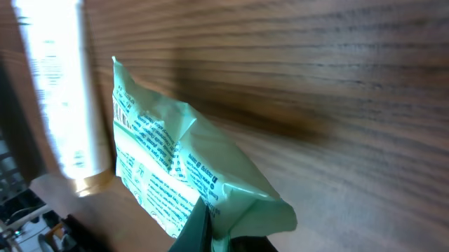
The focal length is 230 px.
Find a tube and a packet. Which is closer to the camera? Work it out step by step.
Tube: pixel (59, 91), depth ≈ 22.7 cm
Packet: pixel (179, 164), depth ≈ 9.5 cm
Compare the depths: 9.5 < 22.7
Closer: packet
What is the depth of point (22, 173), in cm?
45.4
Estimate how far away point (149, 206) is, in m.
0.118
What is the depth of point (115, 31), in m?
0.196
